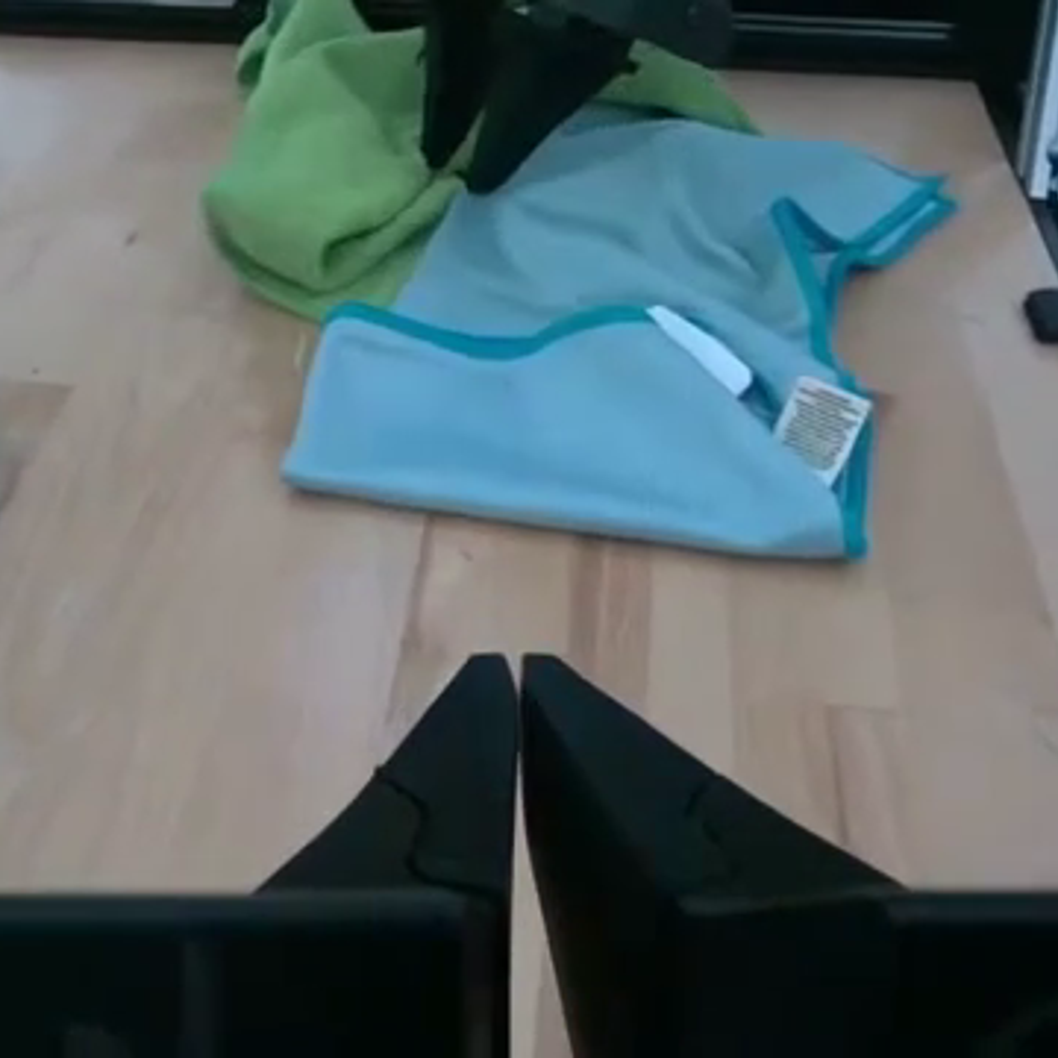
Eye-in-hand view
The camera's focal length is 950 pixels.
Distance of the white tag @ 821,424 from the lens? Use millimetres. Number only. 304
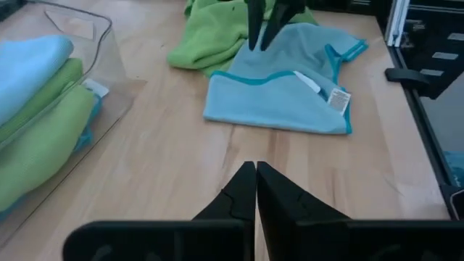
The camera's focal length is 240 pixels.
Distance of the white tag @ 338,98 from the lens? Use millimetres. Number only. 299
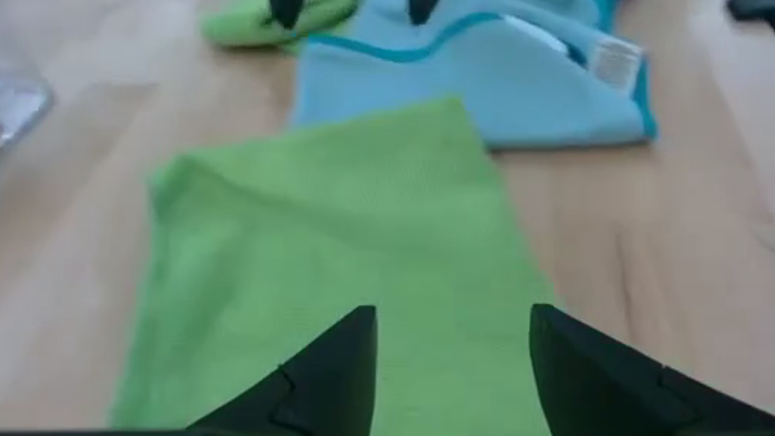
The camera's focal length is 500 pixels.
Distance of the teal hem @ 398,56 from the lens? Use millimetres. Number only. 295
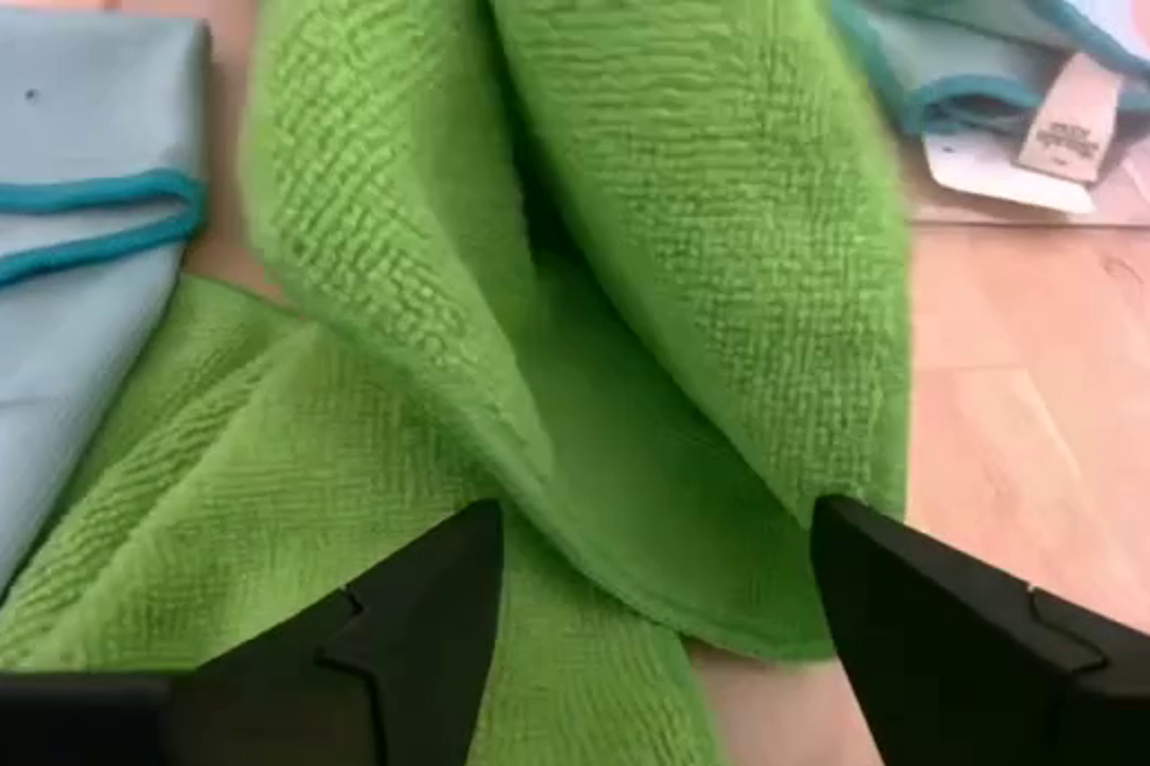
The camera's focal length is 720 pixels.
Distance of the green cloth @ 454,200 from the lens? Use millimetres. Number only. 101
